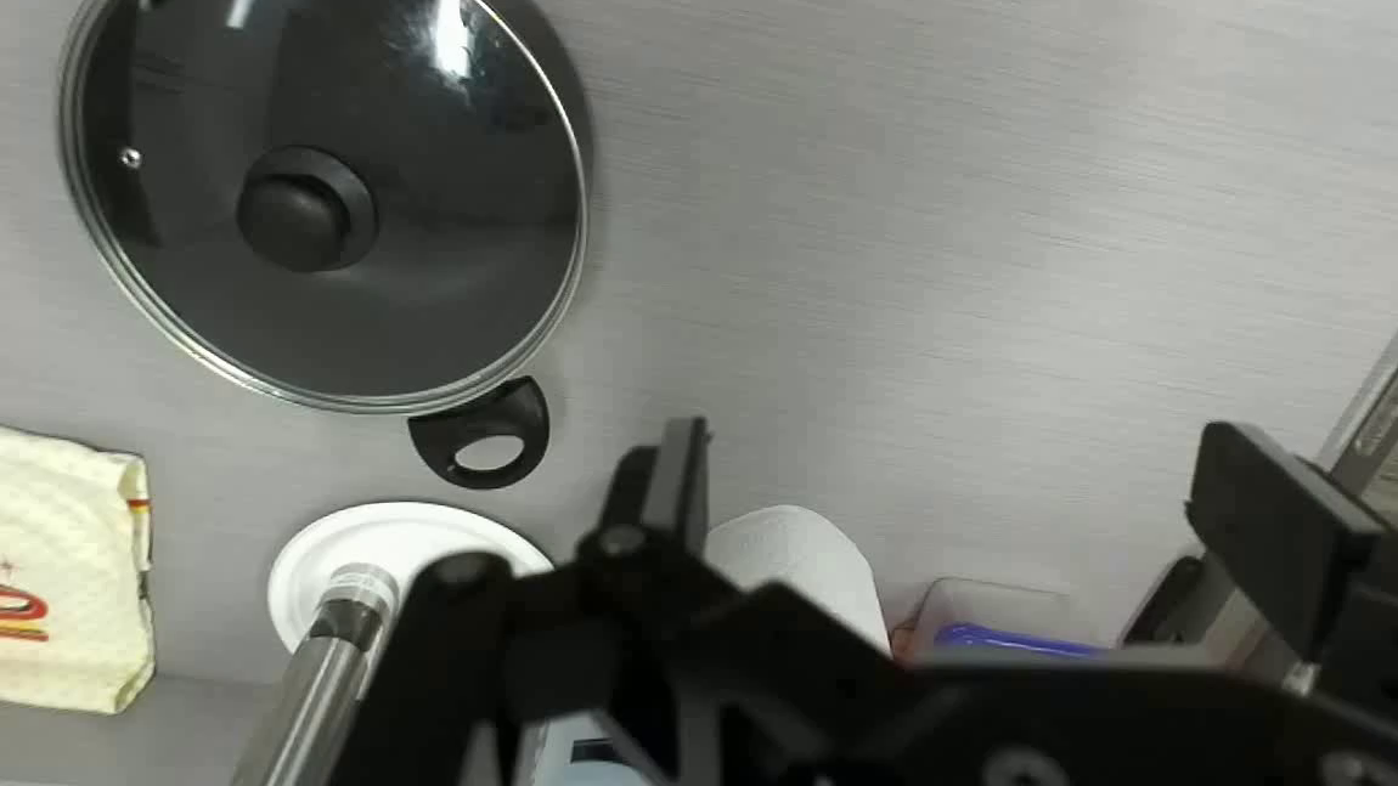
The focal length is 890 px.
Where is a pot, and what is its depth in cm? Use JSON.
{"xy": [542, 39], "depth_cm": 45.1}
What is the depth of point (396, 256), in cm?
45.9
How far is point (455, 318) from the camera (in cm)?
47.1
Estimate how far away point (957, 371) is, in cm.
62.4
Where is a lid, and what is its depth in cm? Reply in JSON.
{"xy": [412, 275], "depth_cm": 46.5}
